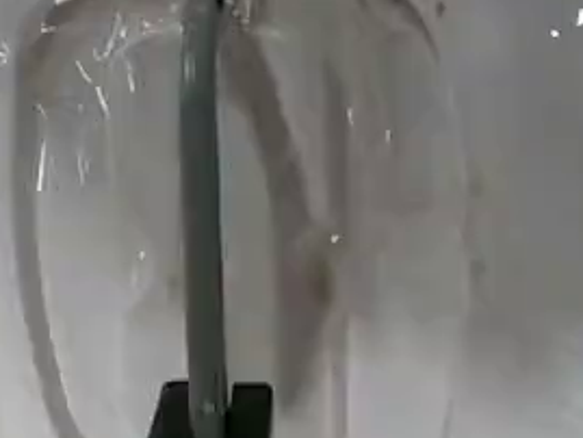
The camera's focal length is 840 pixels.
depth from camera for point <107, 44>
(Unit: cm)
19.2
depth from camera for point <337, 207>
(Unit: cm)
19.0
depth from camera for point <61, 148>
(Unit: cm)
20.2
